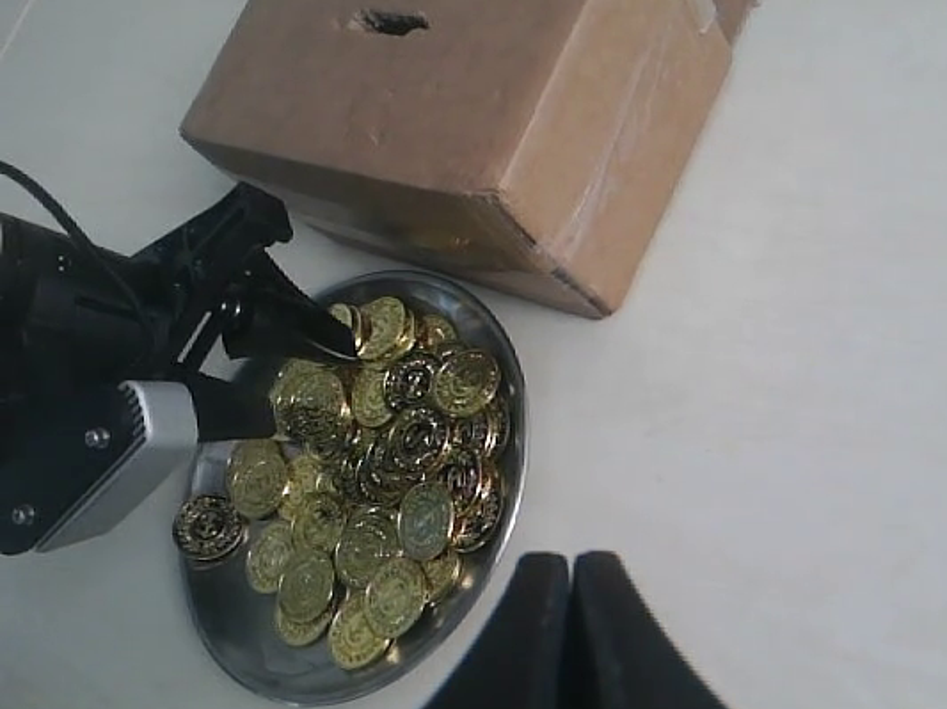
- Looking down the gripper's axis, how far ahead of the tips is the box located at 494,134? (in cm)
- Estimated 20.9 centimeters.
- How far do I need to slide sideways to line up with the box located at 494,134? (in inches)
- That's 0.9 inches to the left.
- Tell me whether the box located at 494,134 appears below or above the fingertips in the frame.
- The box located at 494,134 appears above the fingertips in the frame.
